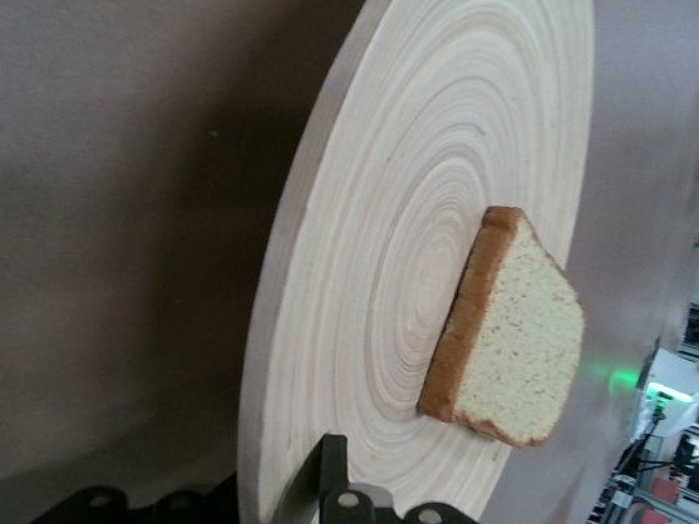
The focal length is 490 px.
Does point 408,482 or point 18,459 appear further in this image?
point 408,482

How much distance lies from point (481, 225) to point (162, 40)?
16.5 cm

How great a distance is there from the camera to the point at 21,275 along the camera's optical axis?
0.367 ft

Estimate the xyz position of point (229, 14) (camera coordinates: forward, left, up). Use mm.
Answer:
(141, 35, 72)

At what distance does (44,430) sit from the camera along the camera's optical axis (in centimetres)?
12.2

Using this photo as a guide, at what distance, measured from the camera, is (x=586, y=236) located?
482mm

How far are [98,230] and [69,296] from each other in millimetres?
19

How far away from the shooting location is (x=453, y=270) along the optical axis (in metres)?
0.227

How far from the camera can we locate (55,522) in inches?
3.92

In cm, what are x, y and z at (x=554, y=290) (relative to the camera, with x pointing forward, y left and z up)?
(26.8, -11.1, -1.6)

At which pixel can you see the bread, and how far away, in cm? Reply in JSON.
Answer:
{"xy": [512, 331], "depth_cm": 24.5}

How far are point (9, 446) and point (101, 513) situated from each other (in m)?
0.033

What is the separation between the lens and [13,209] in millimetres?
108

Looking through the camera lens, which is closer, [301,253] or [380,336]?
[301,253]

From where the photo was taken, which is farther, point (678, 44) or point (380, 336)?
point (678, 44)

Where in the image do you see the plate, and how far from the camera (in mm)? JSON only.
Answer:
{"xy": [429, 225], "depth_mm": 201}

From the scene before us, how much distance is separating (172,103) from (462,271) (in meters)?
0.151

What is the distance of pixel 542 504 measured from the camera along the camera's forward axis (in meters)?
0.616

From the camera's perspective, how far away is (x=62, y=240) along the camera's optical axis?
11.7 cm
